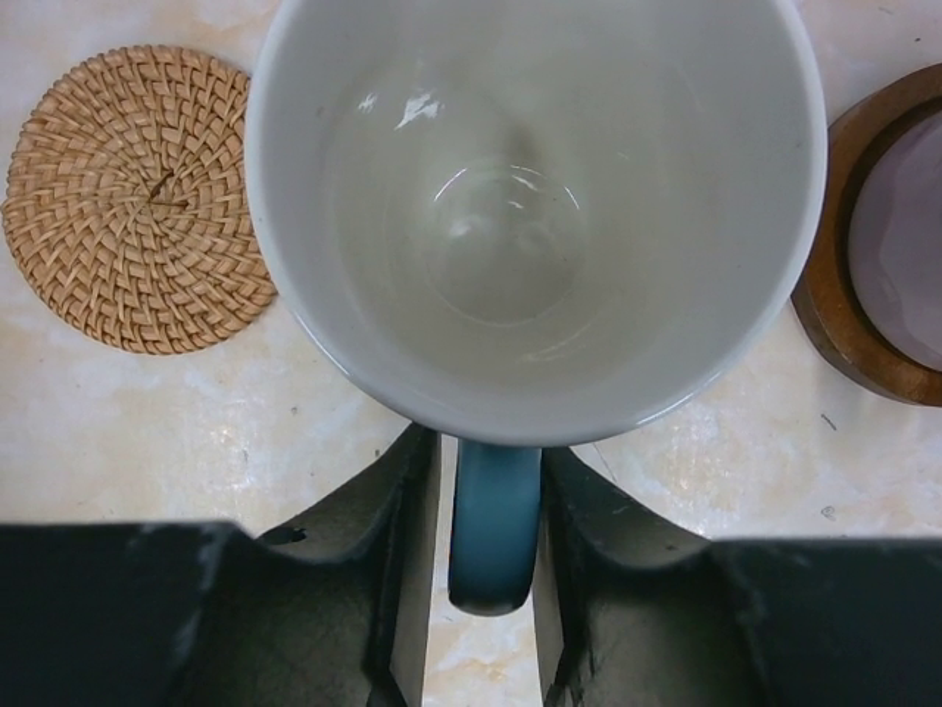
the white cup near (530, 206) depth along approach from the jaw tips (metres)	0.052
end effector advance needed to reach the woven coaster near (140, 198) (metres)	0.073
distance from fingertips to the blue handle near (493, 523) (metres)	0.057
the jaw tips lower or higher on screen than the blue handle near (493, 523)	higher
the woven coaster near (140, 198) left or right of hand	left
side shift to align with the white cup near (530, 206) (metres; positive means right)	0.013
